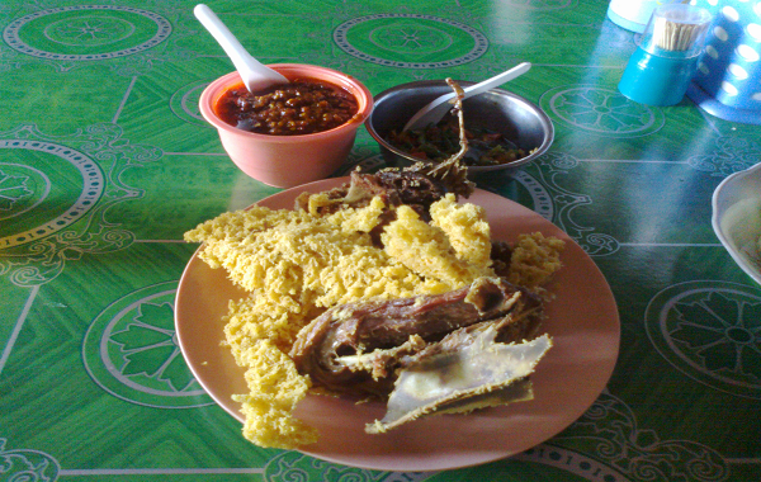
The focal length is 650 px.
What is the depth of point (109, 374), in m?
0.347
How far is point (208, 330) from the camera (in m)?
0.334
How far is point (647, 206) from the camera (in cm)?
48.0
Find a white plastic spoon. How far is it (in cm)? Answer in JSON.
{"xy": [469, 91], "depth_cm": 48.3}
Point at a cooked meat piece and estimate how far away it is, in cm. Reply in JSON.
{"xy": [397, 331], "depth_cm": 30.3}
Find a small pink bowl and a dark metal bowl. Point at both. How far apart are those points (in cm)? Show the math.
Small pink bowl: at (288, 149), depth: about 41.5 cm
Dark metal bowl: at (476, 114), depth: about 50.9 cm
Difference across the image: about 13.9 cm
Depth difference = 50.9 - 41.5 = 9.4 cm
Distance = sqrt(difference across the image^2 + depth difference^2) = sqrt(13.9^2 + 9.4^2) = 16.8 cm
